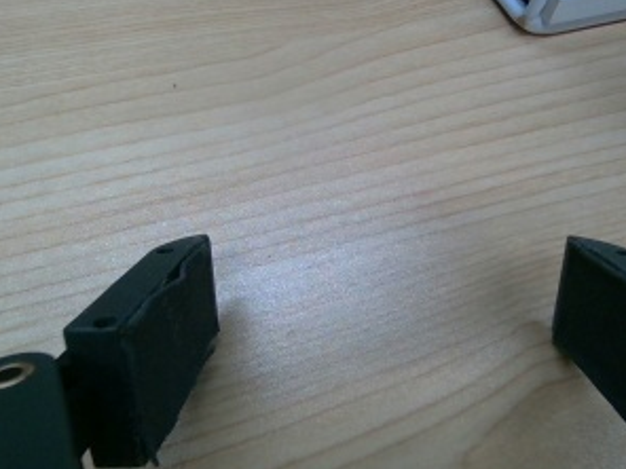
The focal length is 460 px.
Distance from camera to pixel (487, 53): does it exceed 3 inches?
Yep.
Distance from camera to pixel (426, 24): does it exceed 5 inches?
Yep.
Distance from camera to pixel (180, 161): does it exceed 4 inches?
Yep.
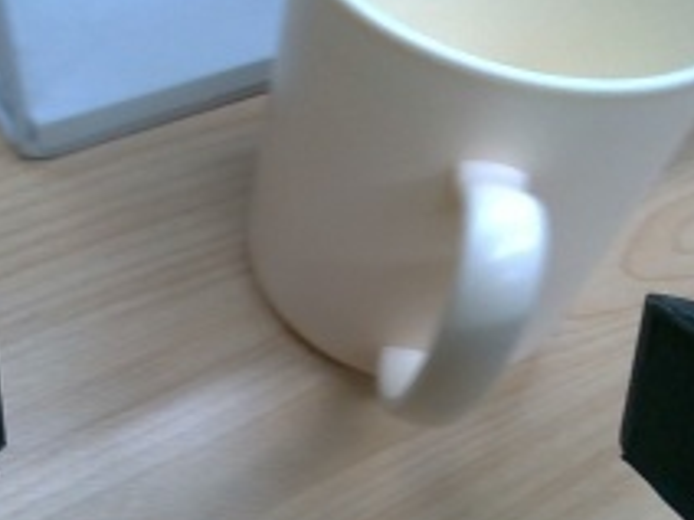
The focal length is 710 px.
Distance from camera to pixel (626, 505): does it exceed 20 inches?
Nope.
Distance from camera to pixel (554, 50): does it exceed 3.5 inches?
Yep.
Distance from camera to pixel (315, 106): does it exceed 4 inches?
Yep.
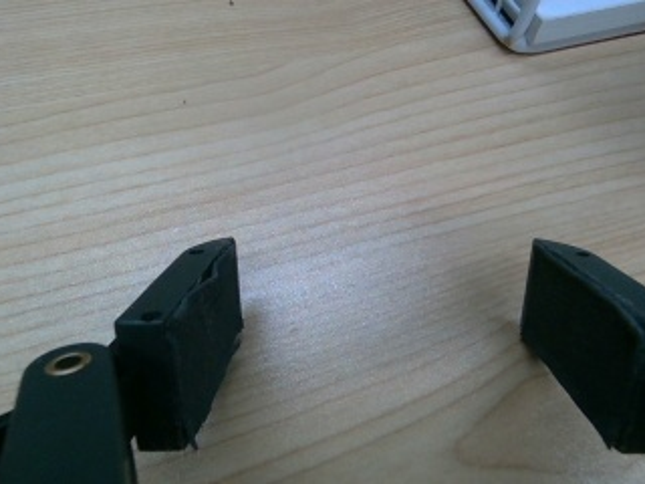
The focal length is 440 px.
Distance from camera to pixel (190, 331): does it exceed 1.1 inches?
Yep.
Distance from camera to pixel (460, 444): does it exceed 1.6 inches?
Yep.
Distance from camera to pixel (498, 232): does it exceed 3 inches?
Yep.
